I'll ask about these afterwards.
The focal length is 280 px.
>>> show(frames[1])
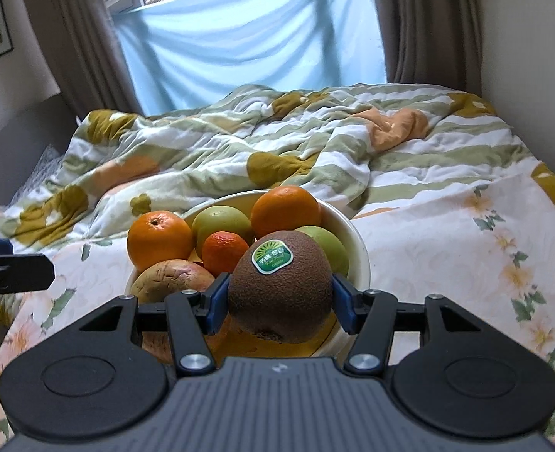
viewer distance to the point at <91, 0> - 81 centimetres
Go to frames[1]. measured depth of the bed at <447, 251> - 22 centimetres
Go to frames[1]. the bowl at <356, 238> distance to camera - 21 centimetres
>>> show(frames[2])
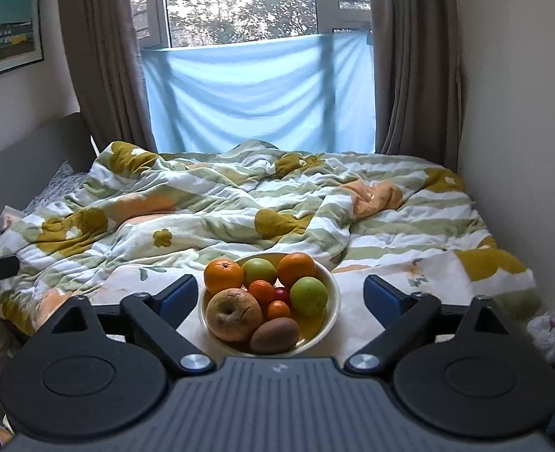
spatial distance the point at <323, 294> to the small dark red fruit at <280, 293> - 6 centimetres
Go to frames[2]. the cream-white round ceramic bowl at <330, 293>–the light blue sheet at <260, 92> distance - 133 centimetres
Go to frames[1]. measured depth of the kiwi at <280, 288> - 11 centimetres
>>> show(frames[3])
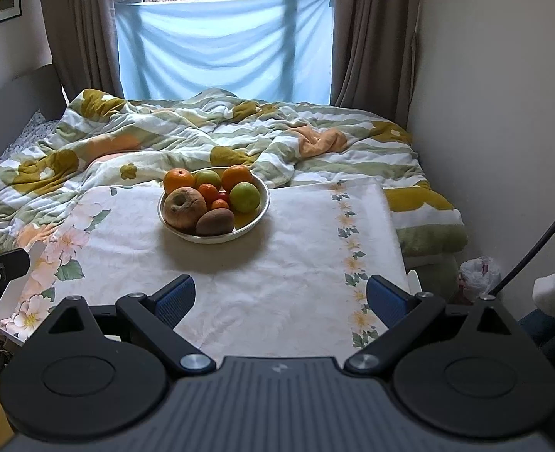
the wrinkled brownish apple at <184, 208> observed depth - 42 centimetres
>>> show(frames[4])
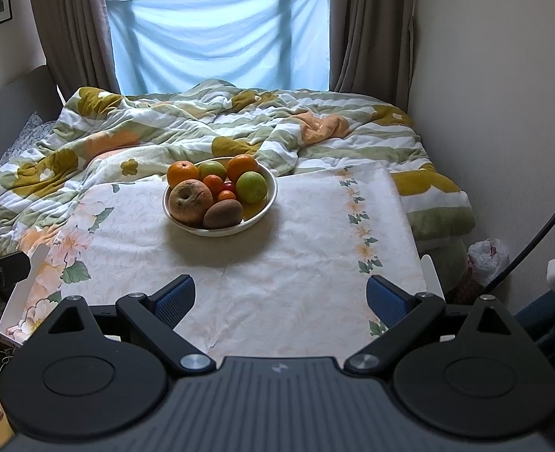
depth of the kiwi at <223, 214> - 42 centimetres
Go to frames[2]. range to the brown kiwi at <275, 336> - 32 centimetres
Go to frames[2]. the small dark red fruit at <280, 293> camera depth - 40 centimetres
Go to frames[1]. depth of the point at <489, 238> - 21 centimetres
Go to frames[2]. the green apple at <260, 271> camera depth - 41 centimetres
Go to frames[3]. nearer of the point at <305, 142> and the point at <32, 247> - the point at <32, 247>
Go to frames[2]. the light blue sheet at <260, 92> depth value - 143 centimetres
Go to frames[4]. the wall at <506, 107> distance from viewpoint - 60 centimetres
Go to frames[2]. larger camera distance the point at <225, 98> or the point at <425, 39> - the point at <225, 98>
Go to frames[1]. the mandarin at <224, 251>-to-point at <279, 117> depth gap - 77 centimetres
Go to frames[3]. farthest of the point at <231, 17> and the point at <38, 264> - the point at <231, 17>
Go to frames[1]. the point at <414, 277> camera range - 21 centimetres
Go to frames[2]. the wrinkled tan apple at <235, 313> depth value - 33 centimetres
